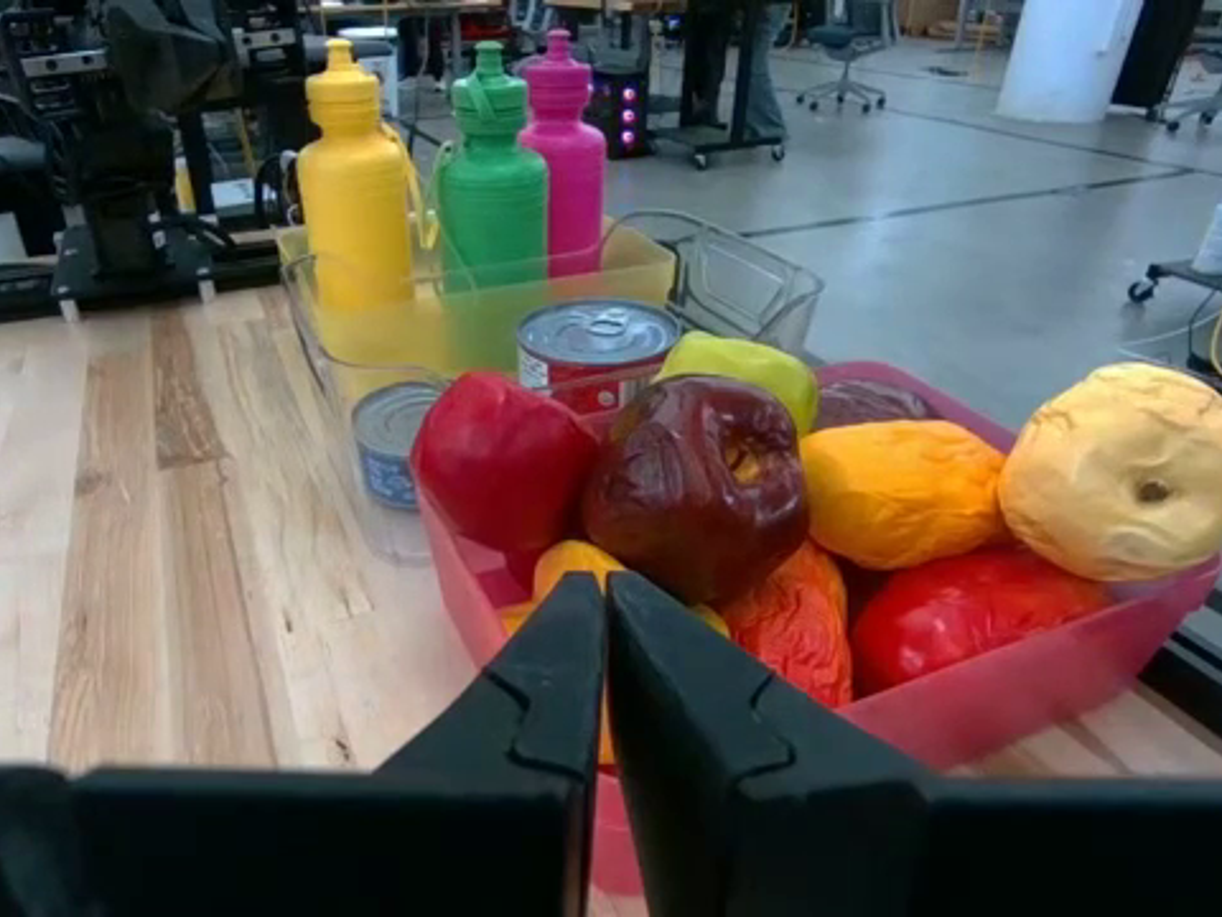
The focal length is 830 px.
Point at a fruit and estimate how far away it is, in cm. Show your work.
Pixel: (1129, 472)
Opposite edges: (1082, 573), (1181, 375)
Apparent size = √((1181 - 1082)² + (573 - 375)²) = 221 px
Real size ≈ 7.3 cm
Depth = focal length · real size / apparent size = 830 · 7.3 / 221 = 27.4 cm
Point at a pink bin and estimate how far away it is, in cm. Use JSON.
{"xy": [948, 717], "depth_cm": 27.3}
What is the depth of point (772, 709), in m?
0.067
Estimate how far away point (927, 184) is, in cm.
442.6
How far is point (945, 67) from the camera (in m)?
6.673
